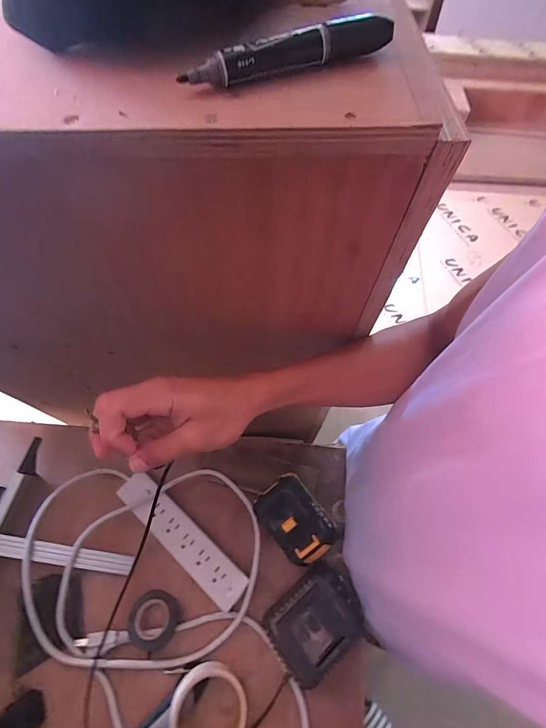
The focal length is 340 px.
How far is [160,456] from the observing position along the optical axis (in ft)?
0.972

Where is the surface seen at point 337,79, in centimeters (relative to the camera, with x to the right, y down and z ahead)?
(3.9, -17.4, 20.0)

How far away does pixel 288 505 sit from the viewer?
1.652 feet

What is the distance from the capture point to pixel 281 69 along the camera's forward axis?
7.67 inches

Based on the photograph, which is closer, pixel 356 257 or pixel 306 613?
pixel 356 257

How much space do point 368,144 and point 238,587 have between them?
0.539 meters

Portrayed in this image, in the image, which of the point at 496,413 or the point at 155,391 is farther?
the point at 155,391

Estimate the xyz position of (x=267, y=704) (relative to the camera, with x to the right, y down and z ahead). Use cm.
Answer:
(-0.7, 42.7, 45.6)

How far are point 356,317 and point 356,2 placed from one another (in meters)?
0.251

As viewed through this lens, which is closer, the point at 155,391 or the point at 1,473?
the point at 155,391

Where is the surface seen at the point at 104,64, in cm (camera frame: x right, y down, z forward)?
(-10.9, -19.5, 21.2)

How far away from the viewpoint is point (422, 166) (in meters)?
0.205

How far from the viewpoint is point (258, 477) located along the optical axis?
54.8 cm

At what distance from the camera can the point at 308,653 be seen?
17.28 inches

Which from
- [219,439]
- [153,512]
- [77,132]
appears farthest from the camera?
[153,512]

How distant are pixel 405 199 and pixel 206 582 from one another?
528 mm

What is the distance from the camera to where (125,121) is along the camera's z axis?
18.4 cm

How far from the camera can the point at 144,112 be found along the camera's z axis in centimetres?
18.6

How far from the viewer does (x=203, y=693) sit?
0.466 metres

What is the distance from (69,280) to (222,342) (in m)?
0.170

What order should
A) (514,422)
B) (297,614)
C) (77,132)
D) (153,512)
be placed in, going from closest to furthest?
(77,132)
(514,422)
(297,614)
(153,512)

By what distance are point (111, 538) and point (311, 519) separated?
0.306 metres

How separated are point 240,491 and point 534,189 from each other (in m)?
2.624
